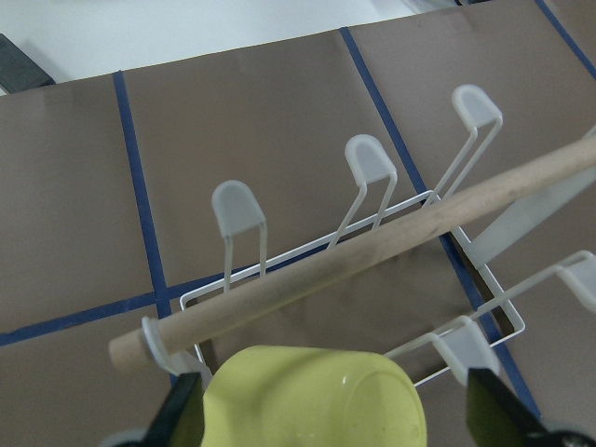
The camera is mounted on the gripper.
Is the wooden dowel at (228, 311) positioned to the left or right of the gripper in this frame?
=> Going by the photo, left.
